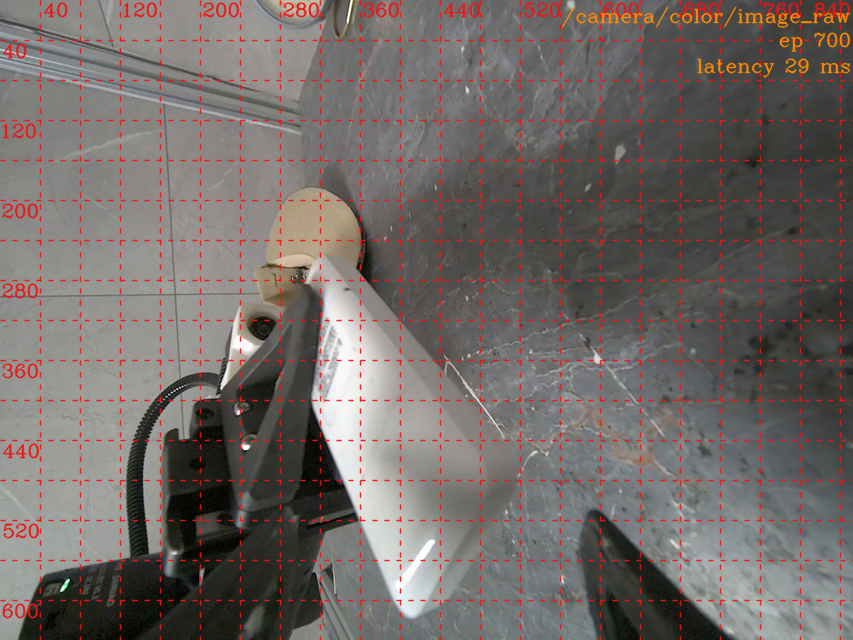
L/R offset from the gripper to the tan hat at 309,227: Left by 6 inches.
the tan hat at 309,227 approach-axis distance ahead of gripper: 14 inches.
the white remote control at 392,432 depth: 4 inches.
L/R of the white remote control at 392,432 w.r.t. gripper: Left.
